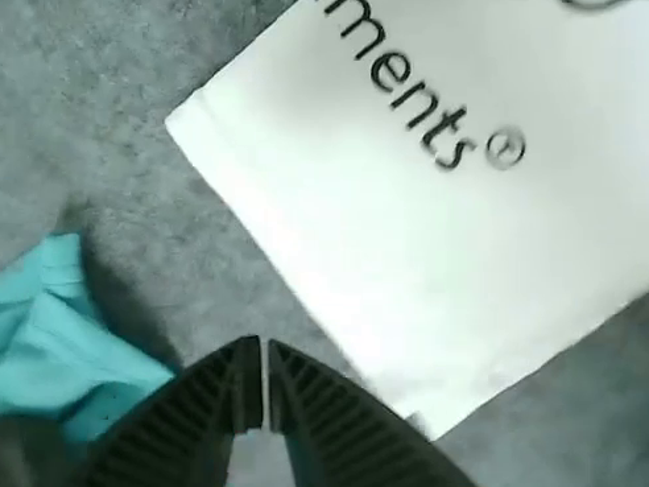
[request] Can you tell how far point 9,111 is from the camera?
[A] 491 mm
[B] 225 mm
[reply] [B]
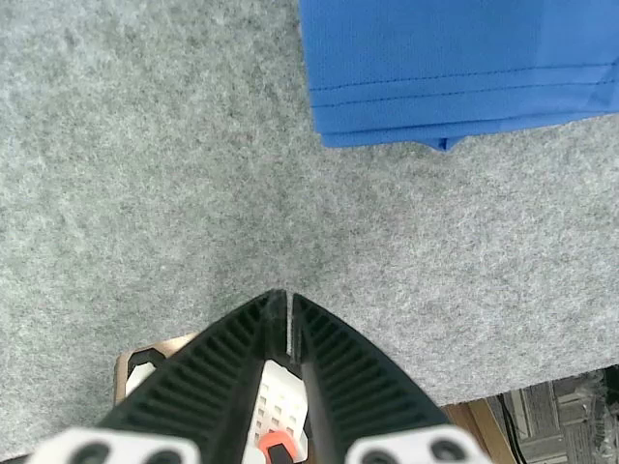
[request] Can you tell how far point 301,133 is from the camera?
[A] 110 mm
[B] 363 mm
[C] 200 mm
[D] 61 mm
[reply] [C]
